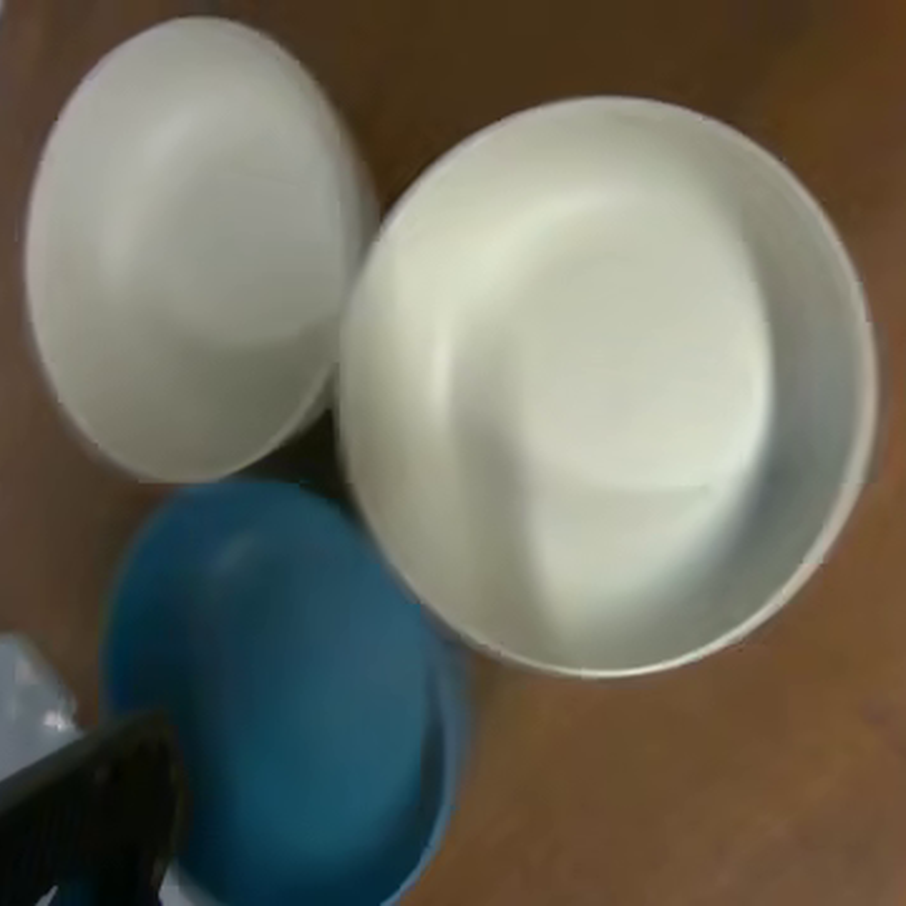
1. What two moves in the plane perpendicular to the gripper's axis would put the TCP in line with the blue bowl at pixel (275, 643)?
left by 0.152 m and down by 0.187 m
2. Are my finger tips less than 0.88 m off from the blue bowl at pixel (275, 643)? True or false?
true
